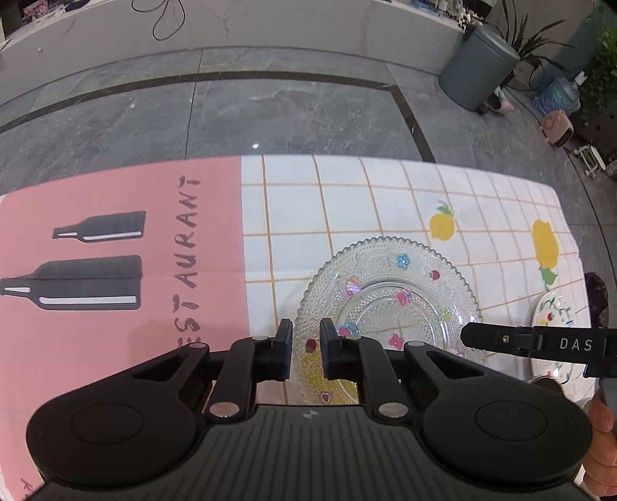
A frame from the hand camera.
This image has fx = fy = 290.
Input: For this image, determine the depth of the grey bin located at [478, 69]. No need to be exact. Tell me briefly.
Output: 859 mm, roughly.
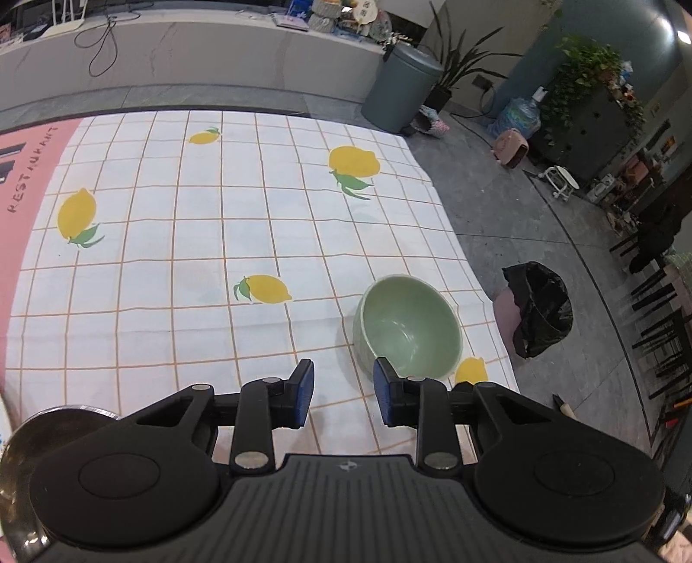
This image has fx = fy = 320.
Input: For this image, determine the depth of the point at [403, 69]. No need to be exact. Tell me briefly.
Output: 1083 mm, roughly.
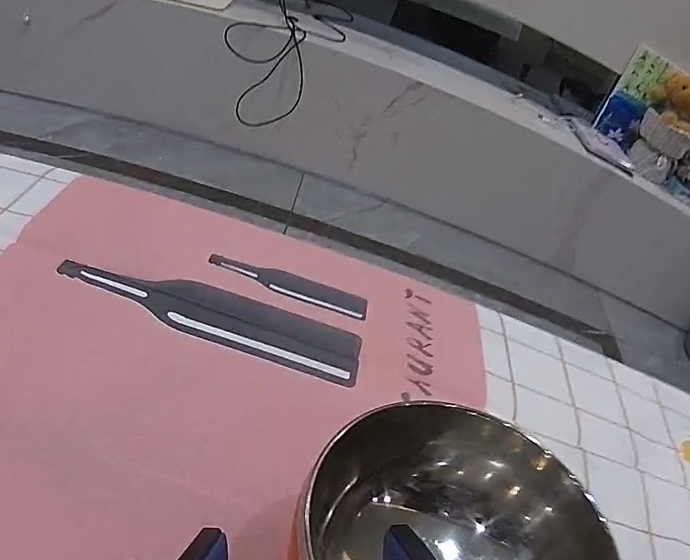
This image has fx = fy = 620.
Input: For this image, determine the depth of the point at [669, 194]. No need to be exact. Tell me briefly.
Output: 1359 mm, roughly.
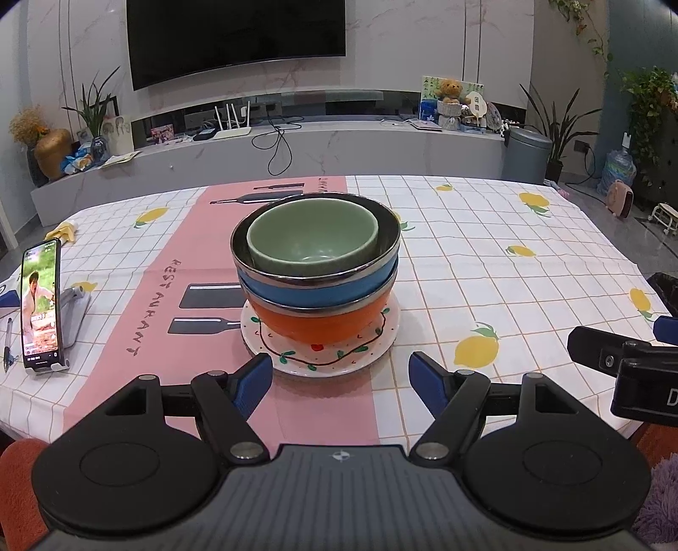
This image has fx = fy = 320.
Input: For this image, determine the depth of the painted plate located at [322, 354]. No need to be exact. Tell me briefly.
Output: 251 mm, roughly.
